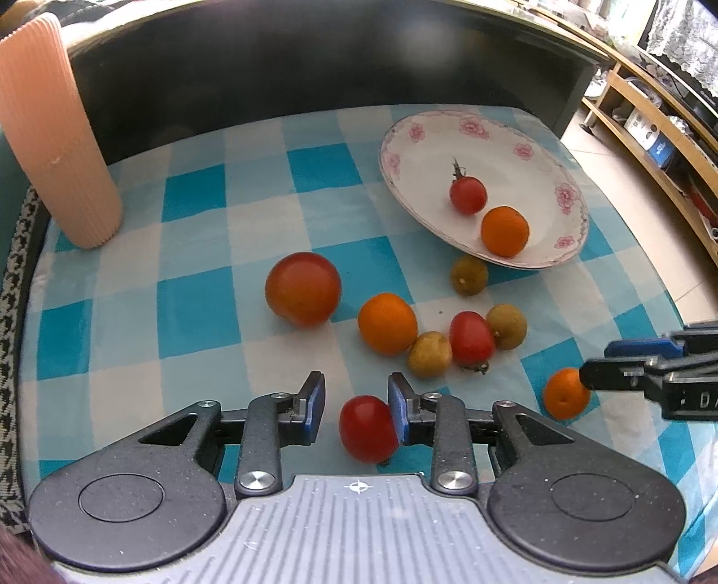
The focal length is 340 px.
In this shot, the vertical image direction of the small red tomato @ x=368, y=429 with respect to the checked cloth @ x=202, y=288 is down.
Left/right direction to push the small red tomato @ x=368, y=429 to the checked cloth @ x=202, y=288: left.
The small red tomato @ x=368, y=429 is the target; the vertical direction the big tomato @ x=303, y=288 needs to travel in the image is down.
